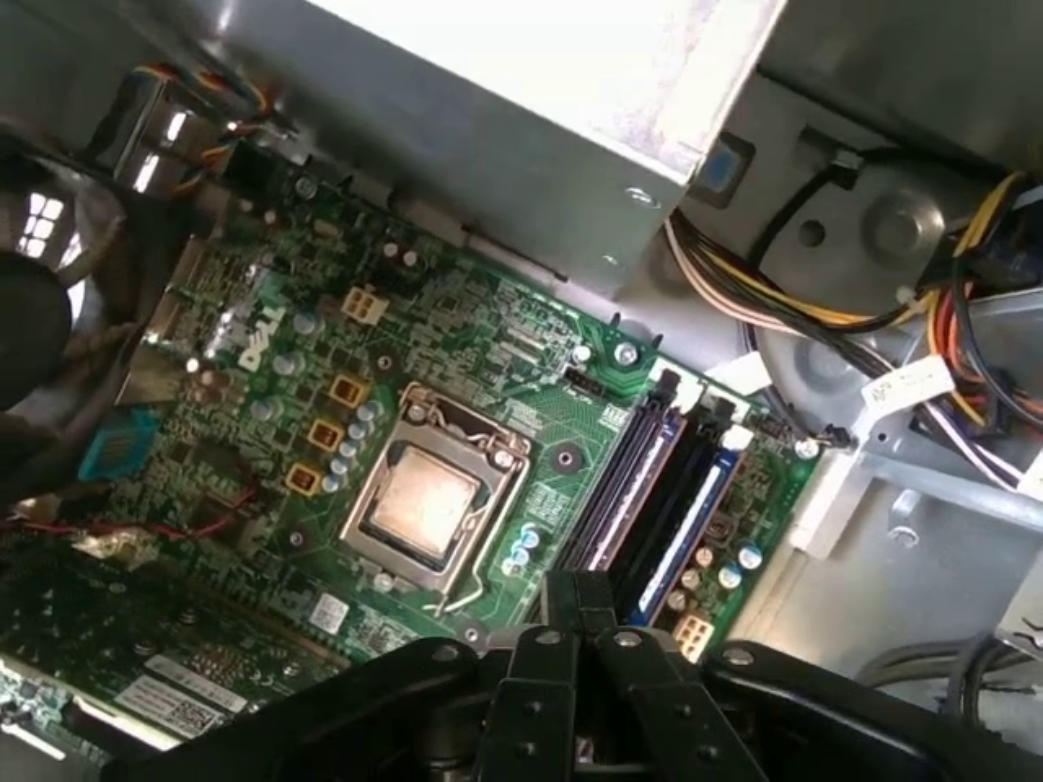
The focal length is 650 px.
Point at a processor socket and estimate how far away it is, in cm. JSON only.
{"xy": [450, 468], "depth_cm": 23.3}
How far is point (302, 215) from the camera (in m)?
0.238
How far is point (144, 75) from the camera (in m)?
0.175
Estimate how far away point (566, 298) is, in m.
0.240
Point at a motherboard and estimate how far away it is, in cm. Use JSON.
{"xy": [393, 432], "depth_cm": 23.4}
